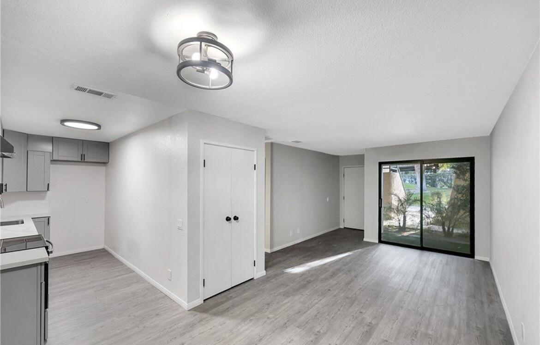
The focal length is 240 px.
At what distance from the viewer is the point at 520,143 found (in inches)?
80.4

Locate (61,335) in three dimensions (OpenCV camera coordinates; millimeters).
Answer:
(-2078, 1627, 2354)

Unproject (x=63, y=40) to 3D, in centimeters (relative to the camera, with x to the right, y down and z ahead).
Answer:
(-127, -81, 145)

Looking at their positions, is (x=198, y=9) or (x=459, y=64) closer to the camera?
(x=198, y=9)

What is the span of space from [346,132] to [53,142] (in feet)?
18.0

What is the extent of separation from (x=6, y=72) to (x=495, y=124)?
5.69m

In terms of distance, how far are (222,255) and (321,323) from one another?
146 centimetres

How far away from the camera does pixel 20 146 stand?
415 cm

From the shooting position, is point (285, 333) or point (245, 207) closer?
point (285, 333)

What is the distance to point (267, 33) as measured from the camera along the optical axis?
139 cm

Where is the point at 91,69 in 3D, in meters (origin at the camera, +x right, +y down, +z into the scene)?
(-1.39, -0.80, 1.83)

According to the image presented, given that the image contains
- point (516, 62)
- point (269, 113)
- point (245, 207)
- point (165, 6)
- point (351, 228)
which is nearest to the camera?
point (165, 6)

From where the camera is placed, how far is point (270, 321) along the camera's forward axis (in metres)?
2.58

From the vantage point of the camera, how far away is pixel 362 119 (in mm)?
3254

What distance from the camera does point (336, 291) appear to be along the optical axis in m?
3.27

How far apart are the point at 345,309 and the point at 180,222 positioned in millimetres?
2247

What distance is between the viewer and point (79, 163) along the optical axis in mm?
5055

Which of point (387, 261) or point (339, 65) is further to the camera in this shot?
point (387, 261)

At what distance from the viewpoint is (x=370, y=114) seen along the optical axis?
10.0ft

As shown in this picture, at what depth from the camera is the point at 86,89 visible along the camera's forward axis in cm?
223

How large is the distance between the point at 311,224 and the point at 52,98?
18.3 feet

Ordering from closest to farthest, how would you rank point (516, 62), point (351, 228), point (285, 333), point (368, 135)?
1. point (516, 62)
2. point (285, 333)
3. point (368, 135)
4. point (351, 228)

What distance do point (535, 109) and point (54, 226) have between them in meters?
7.11
